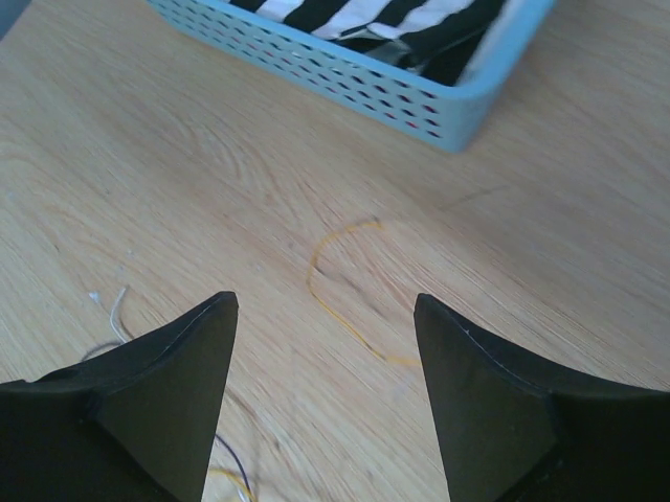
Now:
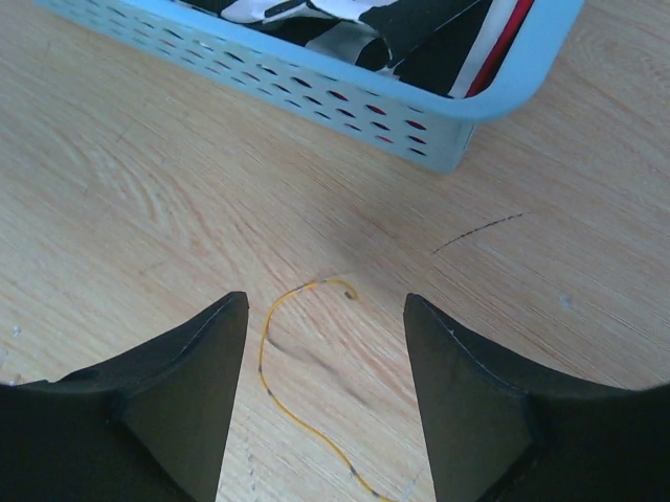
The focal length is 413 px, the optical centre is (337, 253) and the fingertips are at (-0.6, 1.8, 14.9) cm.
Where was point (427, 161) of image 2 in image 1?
[439, 142]
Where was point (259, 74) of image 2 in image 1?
[329, 75]
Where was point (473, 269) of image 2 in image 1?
[470, 223]
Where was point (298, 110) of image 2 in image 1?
[352, 104]
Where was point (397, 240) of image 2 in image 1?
[415, 199]
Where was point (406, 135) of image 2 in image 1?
[424, 118]
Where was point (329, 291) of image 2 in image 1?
[363, 234]
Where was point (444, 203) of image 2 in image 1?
[452, 176]
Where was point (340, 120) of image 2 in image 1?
[381, 110]
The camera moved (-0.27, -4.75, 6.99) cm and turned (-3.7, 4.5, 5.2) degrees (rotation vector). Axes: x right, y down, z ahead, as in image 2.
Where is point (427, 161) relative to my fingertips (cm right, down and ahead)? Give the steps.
Same point in image 1: (439, 142)
Lens distortion: small
Corrected for the turn = (439, 142) rotated by (3.7, -4.5, -5.2) degrees = (395, 107)
Disparity in y = 107 - 161 = -54 px
Pixels from centre = 107 - 253 = -146 px
Depth = (focal length · move down - pixels from centre · move ahead) / disparity = (413 · (-4.75) - (-146) · 6.99) / (-54) = (-1961.75 - (-1020.54)) / (-54) = -941.21 / (-54) = 17.4 cm
Right of the camera = (x - centre x) · depth / focal length = (427 - 337) · 17.4 / 413 = 3.8 cm
Down from the camera = (y - centre y) · depth / focal length = (161 - 253) · 17.4 / 413 = -3.9 cm
From the fingertips = (right, down, depth) - fingertips = (3.8, -3.9, 17.4) - (-0.6, 1.8, 14.9) = (4.4, -5.7, 2.5) cm
Would closing now pinch that exact spot? no
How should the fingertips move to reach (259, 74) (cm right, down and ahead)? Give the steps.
Same point in image 1: (329, 75)
Lens distortion: small
Corrected for the turn = (329, 75) rotated by (3.7, -4.5, -5.2) degrees = (278, 44)
Disparity in y = 44 - 74 = -30 px
Pixels from centre = 44 - 253 = -209 px
Depth = (focal length · move down - pixels from centre · move ahead) / disparity = (413 · (-4.75) - (-209) · 6.99) / (-30) = (-1961.75 - (-1460.91)) / (-30) = -500.84 / (-30) = 16.7 cm
Right of the camera = (x - centre x) · depth / focal length = (259 - 337) · 16.7 / 413 = -3.2 cm
Down from the camera = (y - centre y) · depth / focal length = (74 - 253) · 16.7 / 413 = -7.2 cm
From the fingertips = (right, down, depth) - fingertips = (-3.2, -7.2, 16.7) - (-0.6, 1.8, 14.9) = (-2.6, -9.0, 1.8) cm
Would closing now pinch that exact spot? no
